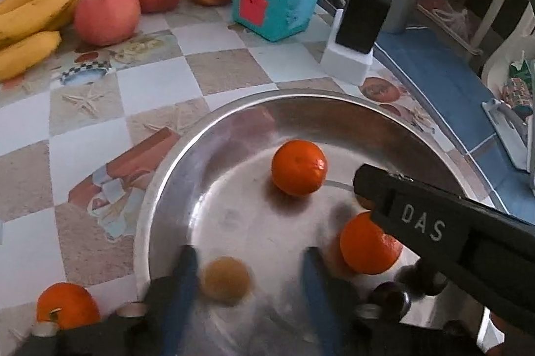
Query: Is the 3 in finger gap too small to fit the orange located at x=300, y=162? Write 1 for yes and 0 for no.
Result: 0
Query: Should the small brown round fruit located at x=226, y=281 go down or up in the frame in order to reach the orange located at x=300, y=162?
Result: up
